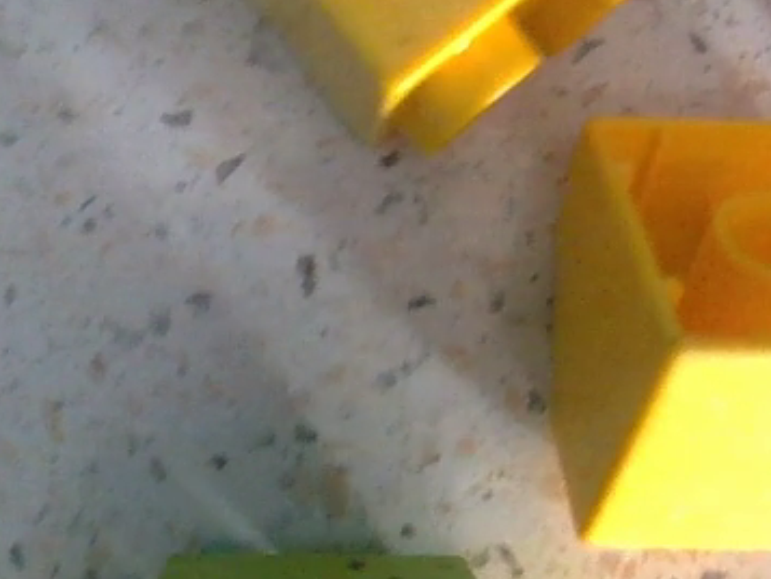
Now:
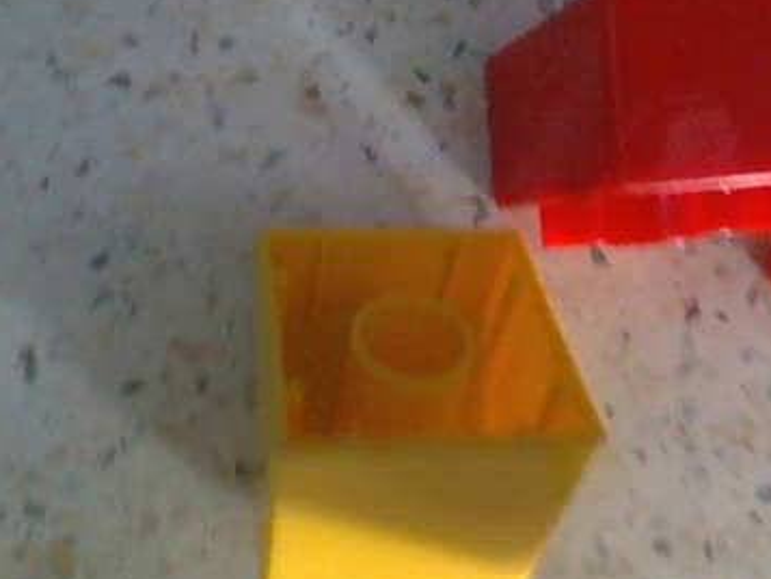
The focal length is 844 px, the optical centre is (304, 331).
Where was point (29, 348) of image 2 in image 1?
[309, 256]
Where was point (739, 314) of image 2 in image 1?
out of view
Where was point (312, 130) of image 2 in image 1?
[633, 15]
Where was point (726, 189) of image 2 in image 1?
out of view
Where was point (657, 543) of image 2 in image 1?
out of view
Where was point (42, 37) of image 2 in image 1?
out of view
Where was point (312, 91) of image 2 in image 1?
out of view
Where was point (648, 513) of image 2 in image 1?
out of view
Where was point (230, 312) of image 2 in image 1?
[531, 221]
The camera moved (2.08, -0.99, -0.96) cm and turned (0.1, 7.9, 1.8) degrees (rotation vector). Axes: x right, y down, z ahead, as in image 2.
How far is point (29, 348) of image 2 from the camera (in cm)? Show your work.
Same point in image 1: (309, 256)
Lens distortion: small
Corrected for the turn = (309, 256) rotated by (-0.1, -7.9, -1.8) degrees = (190, 259)
Disparity in x = 190 - 29 = 161 px
Pixels from centre = 190 - 304 = -114 px
Depth = (focal length * move right - pixels from centre * move ahead) / disparity = (844 * 2.08 - (-114) * (-0.96)) / 161 = (1755.52 - 109.44) / 161 = 1646.08 / 161 = 10.2 cm
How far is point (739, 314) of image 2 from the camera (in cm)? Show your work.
Same point in image 1: out of view, so can't triangulate
Depth by eye ≈ 11.3 cm
